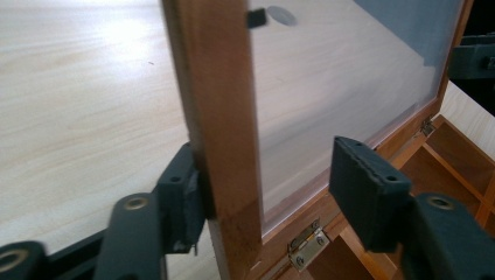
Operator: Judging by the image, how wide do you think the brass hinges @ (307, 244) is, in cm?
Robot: ~1.1 centimeters.
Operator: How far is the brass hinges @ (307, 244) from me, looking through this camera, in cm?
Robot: ~10.6 centimeters.
